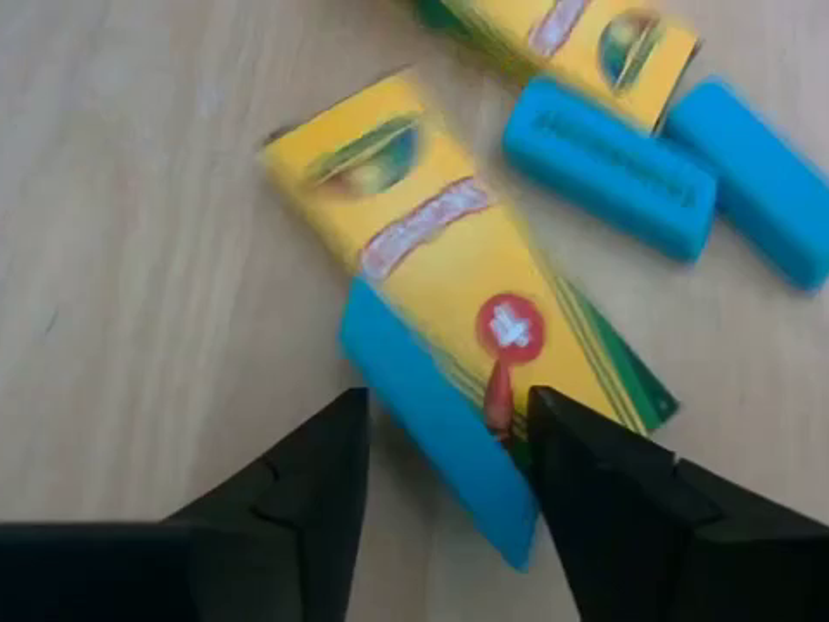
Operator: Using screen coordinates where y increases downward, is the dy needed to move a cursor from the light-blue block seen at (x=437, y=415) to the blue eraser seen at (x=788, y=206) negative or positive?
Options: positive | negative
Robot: negative
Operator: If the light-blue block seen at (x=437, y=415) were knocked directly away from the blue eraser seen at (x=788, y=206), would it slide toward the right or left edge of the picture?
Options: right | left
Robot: left
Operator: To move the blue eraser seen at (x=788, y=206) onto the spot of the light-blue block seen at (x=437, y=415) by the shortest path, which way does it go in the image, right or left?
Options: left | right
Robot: left
